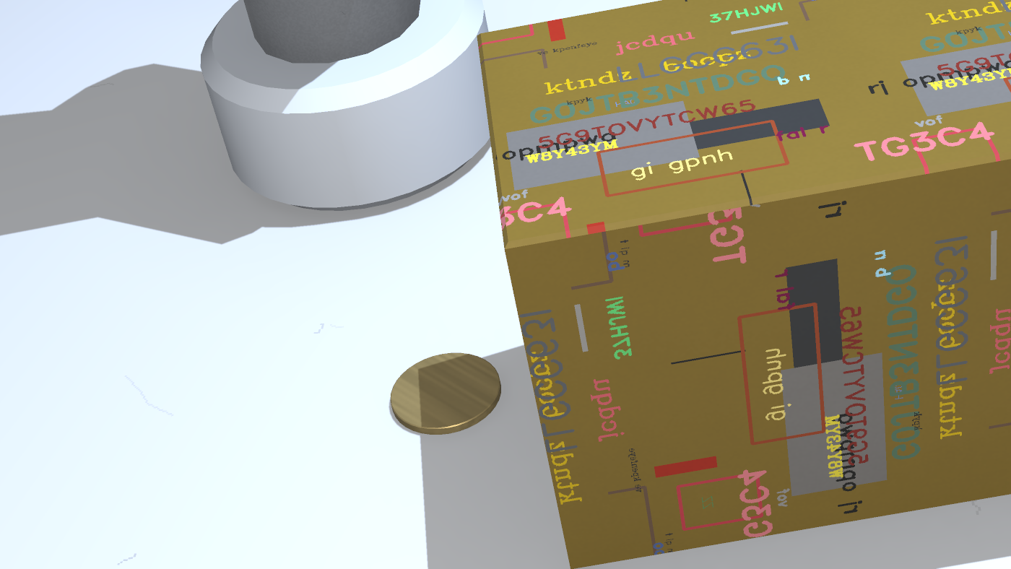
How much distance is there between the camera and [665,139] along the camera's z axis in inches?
11.47

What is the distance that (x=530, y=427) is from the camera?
1.166 feet

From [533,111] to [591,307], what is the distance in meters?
0.040

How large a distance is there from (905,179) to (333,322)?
0.513 ft

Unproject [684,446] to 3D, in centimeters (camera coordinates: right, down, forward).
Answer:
(3.1, 2.8, 30.6)

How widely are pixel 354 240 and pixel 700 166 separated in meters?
0.147

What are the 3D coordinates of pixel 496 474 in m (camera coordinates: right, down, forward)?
(-0.002, 0.037, 0.347)

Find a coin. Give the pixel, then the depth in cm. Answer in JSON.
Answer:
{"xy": [445, 393], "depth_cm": 36.4}

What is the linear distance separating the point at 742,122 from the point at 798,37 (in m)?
0.027

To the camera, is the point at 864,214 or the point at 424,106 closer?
the point at 864,214

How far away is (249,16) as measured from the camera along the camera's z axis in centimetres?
42.0

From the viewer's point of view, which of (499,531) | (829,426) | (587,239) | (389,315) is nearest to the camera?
(587,239)

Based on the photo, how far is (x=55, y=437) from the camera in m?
0.377

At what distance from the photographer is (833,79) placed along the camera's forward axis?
11.70 inches

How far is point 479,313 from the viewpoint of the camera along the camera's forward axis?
38.6 centimetres

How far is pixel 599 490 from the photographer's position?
1.021ft

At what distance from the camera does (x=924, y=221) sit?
280mm

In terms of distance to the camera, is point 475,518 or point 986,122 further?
point 475,518
